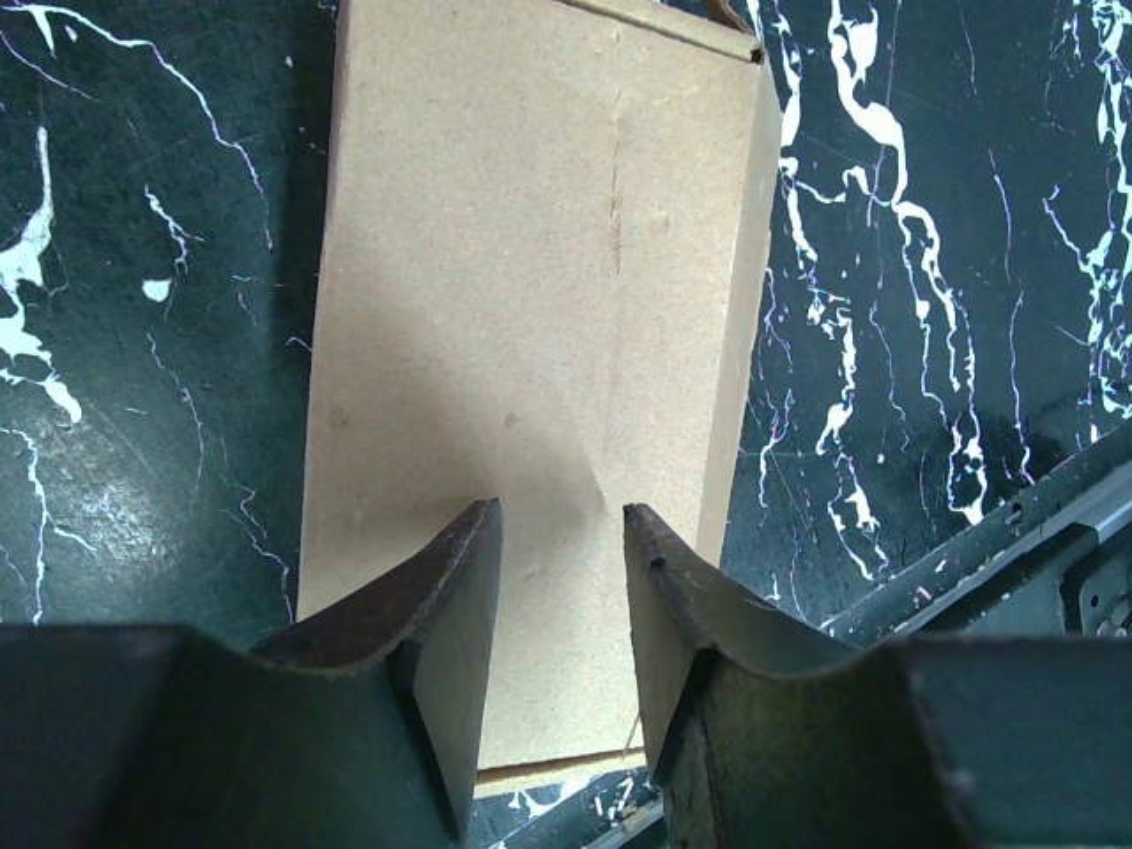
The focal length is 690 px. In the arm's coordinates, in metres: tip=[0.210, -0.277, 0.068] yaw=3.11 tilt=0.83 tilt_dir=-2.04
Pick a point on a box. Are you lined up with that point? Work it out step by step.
Box: pixel (549, 207)
Going straight down, the gripper lands at: (545, 512)
Offset right in the image ≈ -0.001 m
Offset up in the image ≈ 0.066 m
Image right, in the arm's axes = (cos(yaw), sin(yaw)) = (cos(3.11), sin(3.11)) = (-1.000, 0.032)
Image up, in the arm's axes = (-sin(yaw), cos(yaw)) = (-0.032, -1.000)
Move = offset right · image right + offset up · image up = -0.001 · (-1.000, 0.032) + 0.066 · (-0.032, -1.000) = (-0.001, -0.066) m
Target = tip + move = (0.210, -0.277) + (-0.001, -0.066) = (0.209, -0.343) m
Length of the move = √((-0.001)² + (-0.066)²) = 0.066 m
Lined up (within 0.02 m)? 0.066 ≥ 0.02, so no
